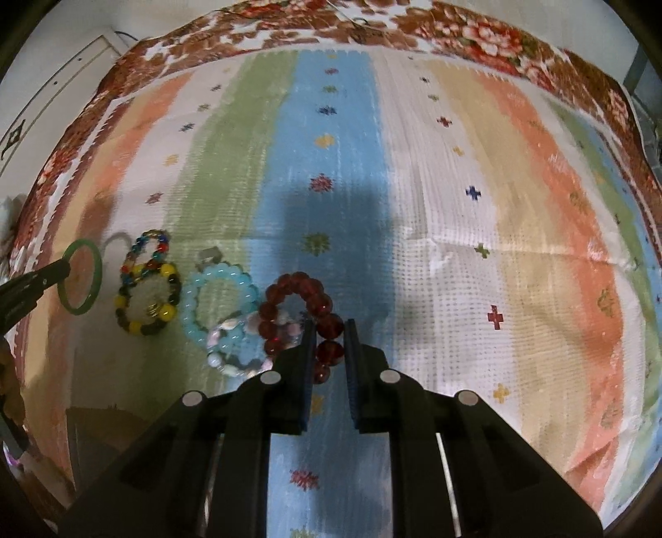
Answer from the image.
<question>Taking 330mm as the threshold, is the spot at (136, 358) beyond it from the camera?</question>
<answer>No</answer>
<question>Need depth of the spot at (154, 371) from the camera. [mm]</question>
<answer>164mm</answer>
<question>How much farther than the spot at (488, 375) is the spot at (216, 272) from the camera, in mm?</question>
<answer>43mm</answer>
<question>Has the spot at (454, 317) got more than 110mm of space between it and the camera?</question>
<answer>Yes</answer>
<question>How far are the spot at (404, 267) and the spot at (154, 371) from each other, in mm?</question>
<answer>225mm</answer>
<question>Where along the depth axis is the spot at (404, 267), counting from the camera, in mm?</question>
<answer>187mm</answer>
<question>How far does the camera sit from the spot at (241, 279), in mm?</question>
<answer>191mm</answer>
